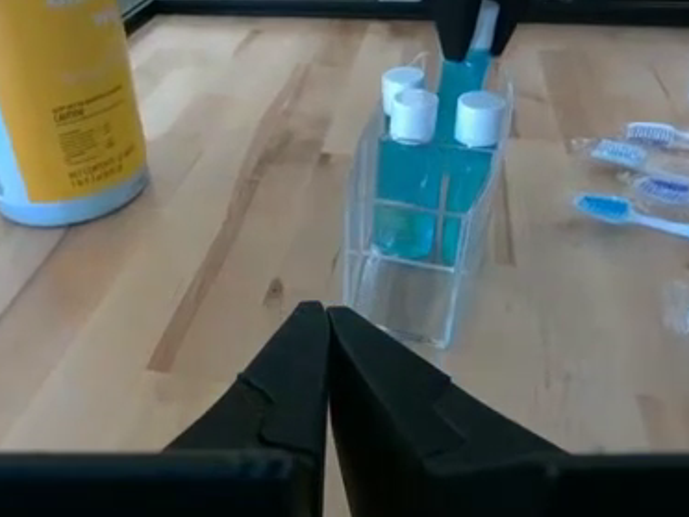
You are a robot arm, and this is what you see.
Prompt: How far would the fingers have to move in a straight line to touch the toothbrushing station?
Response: Roughly 25.1 centimeters

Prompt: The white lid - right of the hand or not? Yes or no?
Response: Yes

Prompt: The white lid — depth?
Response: Roughly 30.8 centimeters

